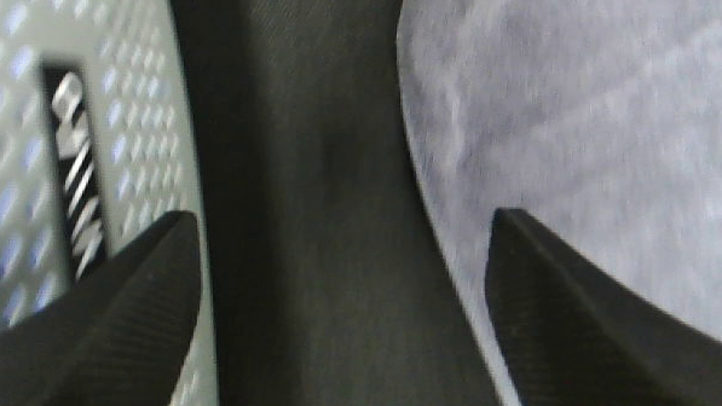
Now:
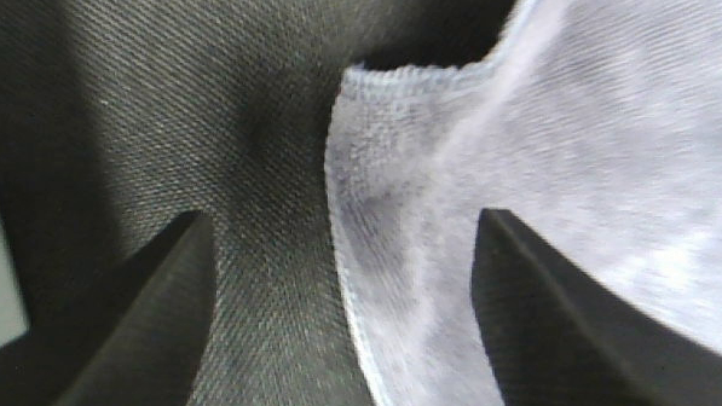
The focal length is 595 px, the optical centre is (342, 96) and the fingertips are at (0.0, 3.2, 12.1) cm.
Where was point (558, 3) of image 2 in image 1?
out of view
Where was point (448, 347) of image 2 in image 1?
[472, 170]
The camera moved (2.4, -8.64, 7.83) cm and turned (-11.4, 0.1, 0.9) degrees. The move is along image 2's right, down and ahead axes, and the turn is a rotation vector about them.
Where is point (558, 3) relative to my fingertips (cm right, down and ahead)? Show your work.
Match in image 1: out of view, so can't triangulate
Depth ≈ 14.4 cm
Right of the camera = (x - centre x) × depth / focal length = (558 - 342) × 14.4 / 595 = 5.2 cm
Down from the camera = (y - centre y) × depth / focal length = (3 - 96) × 14.4 / 595 = -2.3 cm
Offset = (right, down, depth) - fingertips = (5.2, -2.3, 14.4) - (0.0, 3.2, 12.1) = (5.2, -5.5, 2.3) cm
Between the fingers? no
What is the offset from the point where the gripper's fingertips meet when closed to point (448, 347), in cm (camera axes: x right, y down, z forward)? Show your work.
Match in image 1: (472, 170)
Lens distortion: small
With the camera's turn undone = (472, 170) rotated by (11.4, -0.1, -0.9) degrees = (471, 49)
Parallax in y = 49 - 347 = -298 px
Pixels from centre = 49 - 96 = -47 px
Depth = (focal length × move down - pixels from centre × move ahead) / parallax = (595 × (-8.64) - (-47) × 7.83) / (-298) = (-5140.8 - (-368.01)) / (-298) = -4772.79 / (-298) = 16.0 cm
Right of the camera = (x - centre x) × depth / focal length = (448 - 342) × 16.0 / 595 = 2.9 cm
Down from the camera = (y - centre y) × depth / focal length = (347 - 96) × 16.0 / 595 = 6.7 cm
Offset = (right, down, depth) - fingertips = (2.9, 6.7, 16.0) - (0.0, 3.2, 12.1) = (2.9, 3.5, 3.9) cm
Between the fingers? no
